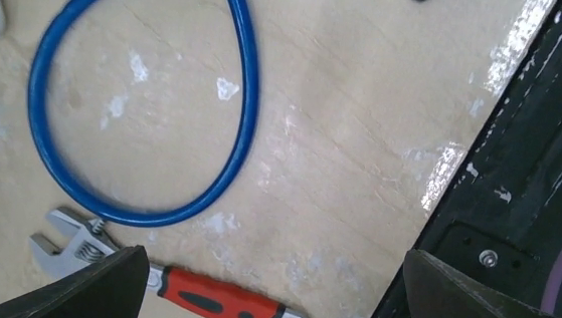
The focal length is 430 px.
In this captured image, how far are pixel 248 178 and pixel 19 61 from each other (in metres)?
0.20

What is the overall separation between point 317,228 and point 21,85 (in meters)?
0.26

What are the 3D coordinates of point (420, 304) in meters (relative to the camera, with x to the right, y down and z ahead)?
(0.041, 0.043, 0.124)

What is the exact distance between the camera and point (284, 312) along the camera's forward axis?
1.162ft

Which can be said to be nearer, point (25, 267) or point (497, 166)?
point (497, 166)

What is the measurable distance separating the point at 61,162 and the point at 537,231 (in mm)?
378

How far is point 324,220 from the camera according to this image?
338mm

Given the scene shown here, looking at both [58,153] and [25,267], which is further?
[25,267]

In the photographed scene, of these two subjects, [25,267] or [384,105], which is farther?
[25,267]

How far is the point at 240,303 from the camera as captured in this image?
13.93 inches

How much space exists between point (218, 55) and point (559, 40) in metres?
0.23

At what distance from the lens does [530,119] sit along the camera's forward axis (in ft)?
0.95

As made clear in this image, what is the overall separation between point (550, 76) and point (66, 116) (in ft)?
1.18

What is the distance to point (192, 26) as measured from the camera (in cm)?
31.9

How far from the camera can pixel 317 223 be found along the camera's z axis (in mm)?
340

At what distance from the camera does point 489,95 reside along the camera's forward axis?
293 mm

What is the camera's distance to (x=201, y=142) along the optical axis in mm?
340

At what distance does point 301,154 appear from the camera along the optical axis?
1.076ft

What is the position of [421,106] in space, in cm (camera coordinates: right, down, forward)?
(9.9, -3.7, 30.3)

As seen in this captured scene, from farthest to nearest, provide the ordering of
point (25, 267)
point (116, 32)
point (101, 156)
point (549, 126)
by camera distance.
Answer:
point (25, 267) > point (101, 156) > point (116, 32) > point (549, 126)

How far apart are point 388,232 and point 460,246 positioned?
0.179ft

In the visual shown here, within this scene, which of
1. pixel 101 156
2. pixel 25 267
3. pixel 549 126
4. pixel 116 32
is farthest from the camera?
pixel 25 267

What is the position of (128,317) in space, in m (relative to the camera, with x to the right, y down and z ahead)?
(-0.046, 0.048, 0.128)
